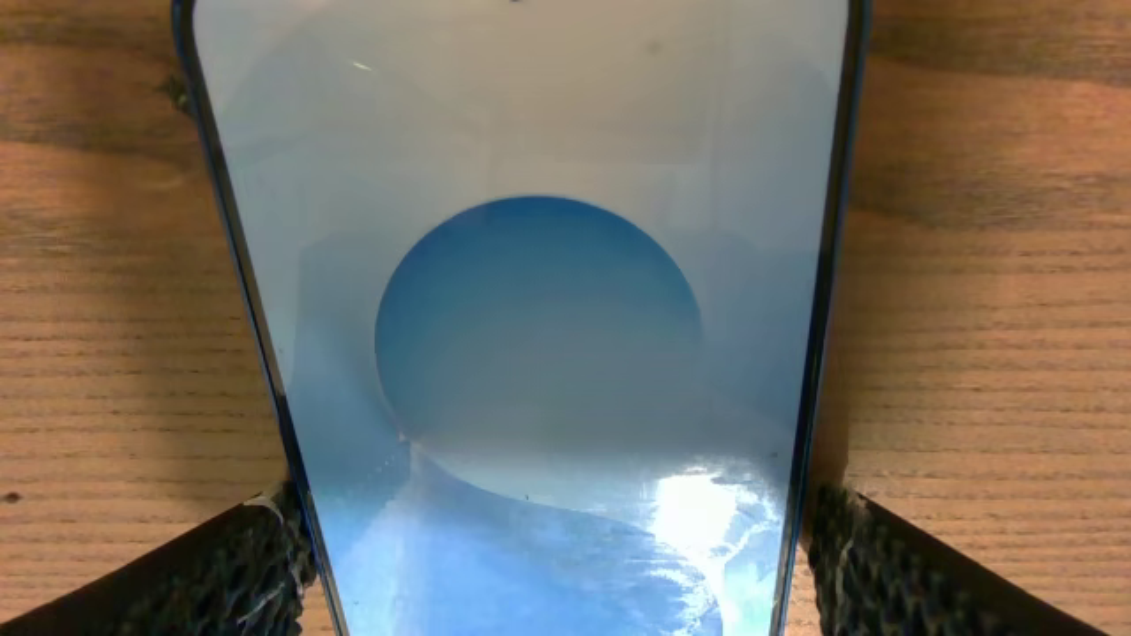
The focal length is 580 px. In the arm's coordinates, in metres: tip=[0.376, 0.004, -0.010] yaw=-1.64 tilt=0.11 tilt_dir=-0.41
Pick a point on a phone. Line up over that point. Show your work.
Phone: pixel (527, 177)
Going straight down, the gripper lands at: (564, 521)
Offset right in the picture: about -0.005 m
Offset up in the picture: about 0.057 m
Picture right, in the arm's axes = (cos(yaw), sin(yaw)) = (cos(-1.64), sin(-1.64)) = (-0.069, -0.998)
Picture up, in the arm's axes = (-sin(yaw), cos(yaw)) = (0.998, -0.069)
Move = offset right * picture right + offset up * picture up = -0.005 * (-0.069, -0.998) + 0.057 * (0.998, -0.069) = (0.057, 0.001) m
Target = tip + move = (0.376, 0.004) + (0.057, 0.001) = (0.433, 0.005) m
Length of the move = sqrt(0.057^2 + 0.001^2) = 0.057 m
Already lined up (within 0.02 m)? 0.057 >= 0.02, so no
